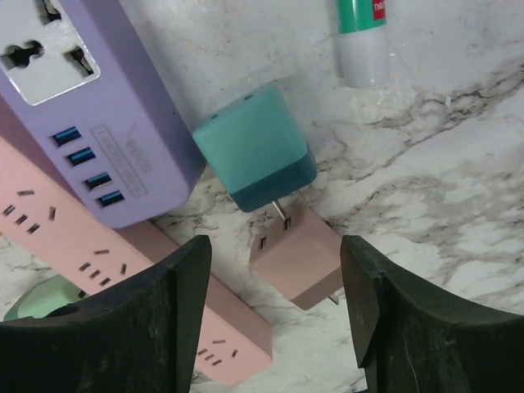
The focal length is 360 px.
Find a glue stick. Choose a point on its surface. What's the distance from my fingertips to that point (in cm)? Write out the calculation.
Where the fingertips would meet: pixel (276, 242), depth ≈ 14.9 cm
Glue stick: pixel (361, 41), depth ≈ 13.9 cm
Forward = object depth - fingertip depth = 13.9 - 14.9 = -1.0 cm
Right of the fingertips ≈ 3.4 cm
Down from the fingertips ≈ -8.0 cm
Straight-line distance = √(forward² + right² + down²) = √((-1.0)² + 3.4² + (-8.0)²) = 8.7 cm
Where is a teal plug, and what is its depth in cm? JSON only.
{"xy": [255, 147], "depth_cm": 15.2}
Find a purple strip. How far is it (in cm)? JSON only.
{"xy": [83, 106], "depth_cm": 13.8}
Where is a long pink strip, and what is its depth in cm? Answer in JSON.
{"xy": [66, 221], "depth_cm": 16.4}
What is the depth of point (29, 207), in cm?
16.1
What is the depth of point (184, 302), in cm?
10.8
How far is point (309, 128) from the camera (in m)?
0.175
